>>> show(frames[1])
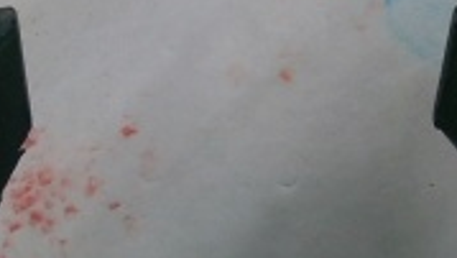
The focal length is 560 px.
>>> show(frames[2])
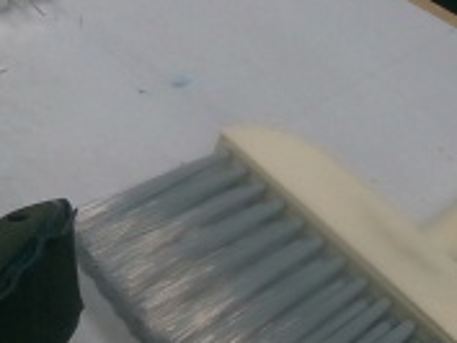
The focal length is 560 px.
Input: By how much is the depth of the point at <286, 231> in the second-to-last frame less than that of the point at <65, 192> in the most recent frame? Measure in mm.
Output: 65mm.
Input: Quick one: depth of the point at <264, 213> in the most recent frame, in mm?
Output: Roughly 188mm.
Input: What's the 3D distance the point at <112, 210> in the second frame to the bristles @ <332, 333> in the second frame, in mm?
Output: Roughly 76mm.
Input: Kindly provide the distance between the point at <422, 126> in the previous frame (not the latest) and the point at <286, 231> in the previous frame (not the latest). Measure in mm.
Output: Roughly 39mm.
